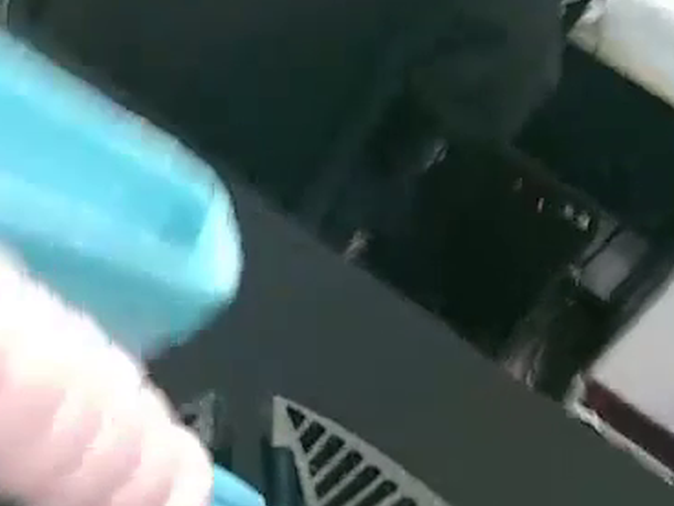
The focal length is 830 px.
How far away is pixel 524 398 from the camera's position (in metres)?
0.45

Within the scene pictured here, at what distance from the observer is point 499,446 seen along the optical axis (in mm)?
407

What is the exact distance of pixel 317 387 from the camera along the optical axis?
1.280 ft

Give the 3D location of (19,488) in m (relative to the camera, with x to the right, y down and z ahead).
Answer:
(-0.030, 0.023, 0.078)

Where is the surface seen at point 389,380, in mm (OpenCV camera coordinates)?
(26, 64, 414)

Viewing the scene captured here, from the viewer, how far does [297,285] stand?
447 mm

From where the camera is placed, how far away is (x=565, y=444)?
1.401ft

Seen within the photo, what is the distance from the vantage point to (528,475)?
1.309ft

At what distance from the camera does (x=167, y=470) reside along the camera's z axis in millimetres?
85

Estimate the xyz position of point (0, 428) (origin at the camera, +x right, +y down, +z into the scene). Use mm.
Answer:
(-31, 16, 75)

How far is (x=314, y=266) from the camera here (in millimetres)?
467

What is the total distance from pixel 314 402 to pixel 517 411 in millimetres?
118

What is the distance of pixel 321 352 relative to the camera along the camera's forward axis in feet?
1.35
